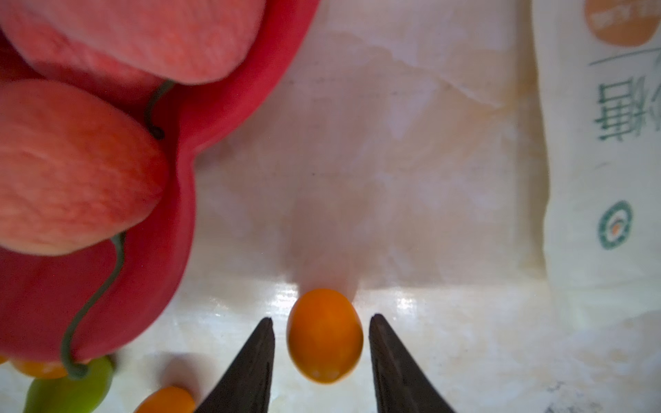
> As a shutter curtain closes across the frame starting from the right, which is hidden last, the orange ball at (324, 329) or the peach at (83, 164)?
the peach
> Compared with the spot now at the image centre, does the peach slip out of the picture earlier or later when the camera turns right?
earlier
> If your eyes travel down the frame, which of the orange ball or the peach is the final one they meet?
the orange ball
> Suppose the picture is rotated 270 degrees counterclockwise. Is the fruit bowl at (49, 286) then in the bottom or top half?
top
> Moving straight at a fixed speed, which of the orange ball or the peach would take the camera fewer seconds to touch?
the peach
